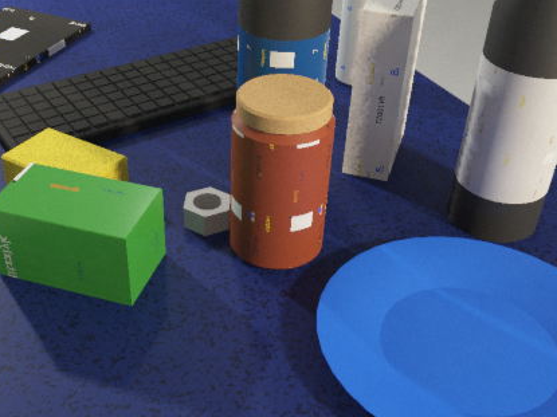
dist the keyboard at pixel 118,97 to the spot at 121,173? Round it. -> 0.16m.
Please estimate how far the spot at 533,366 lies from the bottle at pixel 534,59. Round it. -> 0.22m.
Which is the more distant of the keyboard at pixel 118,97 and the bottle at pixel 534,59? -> The keyboard.
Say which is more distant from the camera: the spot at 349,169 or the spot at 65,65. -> The spot at 65,65.
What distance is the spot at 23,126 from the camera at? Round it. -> 0.74m.
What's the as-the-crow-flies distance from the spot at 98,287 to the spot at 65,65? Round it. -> 0.42m.
